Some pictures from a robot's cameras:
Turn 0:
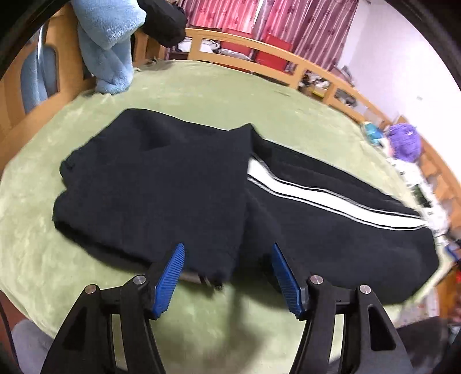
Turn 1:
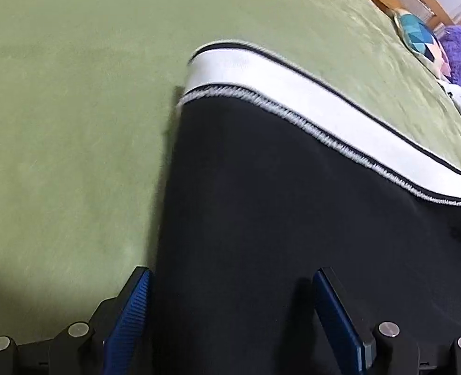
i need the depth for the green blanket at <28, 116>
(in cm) 12 cm
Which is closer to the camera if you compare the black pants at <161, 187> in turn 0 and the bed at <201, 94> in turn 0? the black pants
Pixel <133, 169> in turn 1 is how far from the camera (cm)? 13 cm
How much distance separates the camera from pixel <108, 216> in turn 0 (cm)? 14 cm
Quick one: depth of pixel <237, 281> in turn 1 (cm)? 11 cm
